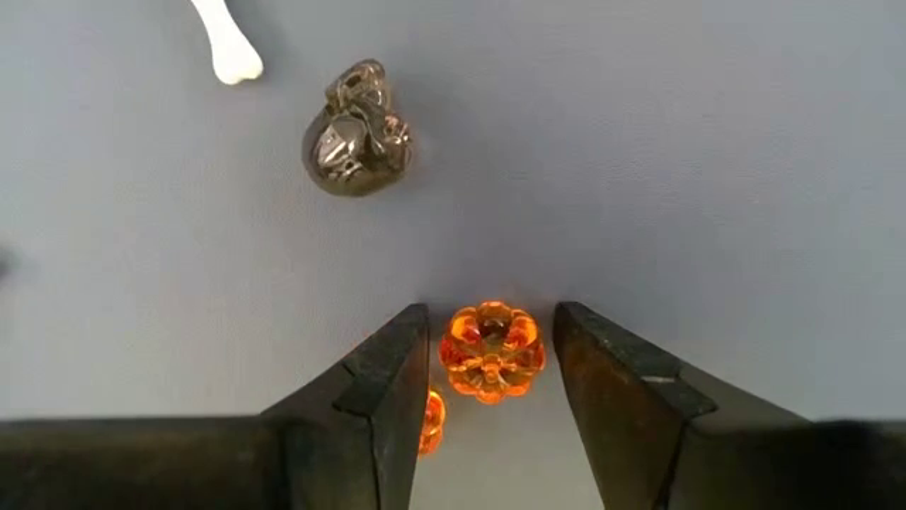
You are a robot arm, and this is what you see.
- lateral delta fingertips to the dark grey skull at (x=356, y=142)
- Should be 1.0 inches left.
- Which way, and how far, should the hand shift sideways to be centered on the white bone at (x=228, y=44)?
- Just about 2.0 inches left.
